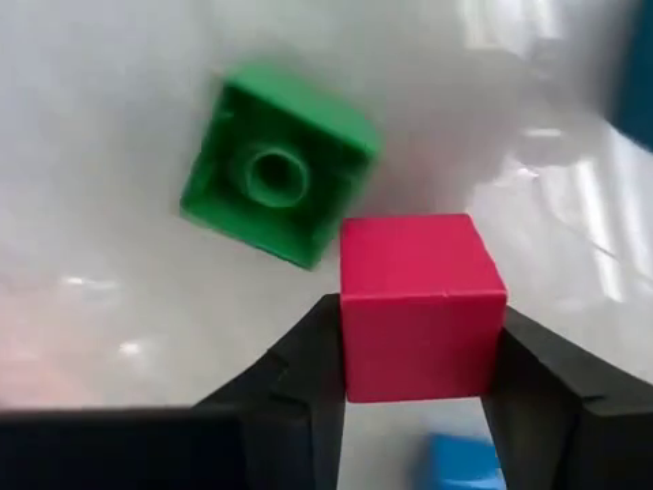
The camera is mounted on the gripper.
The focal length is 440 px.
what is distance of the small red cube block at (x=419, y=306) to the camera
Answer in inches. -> roughly 3 inches
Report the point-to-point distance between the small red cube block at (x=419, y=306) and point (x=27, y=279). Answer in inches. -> roughly 5 inches
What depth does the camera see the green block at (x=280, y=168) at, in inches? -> roughly 4 inches
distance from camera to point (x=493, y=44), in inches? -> roughly 4 inches
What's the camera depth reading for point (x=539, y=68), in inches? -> roughly 4 inches
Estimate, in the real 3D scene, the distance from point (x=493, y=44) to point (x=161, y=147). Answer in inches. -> roughly 3 inches
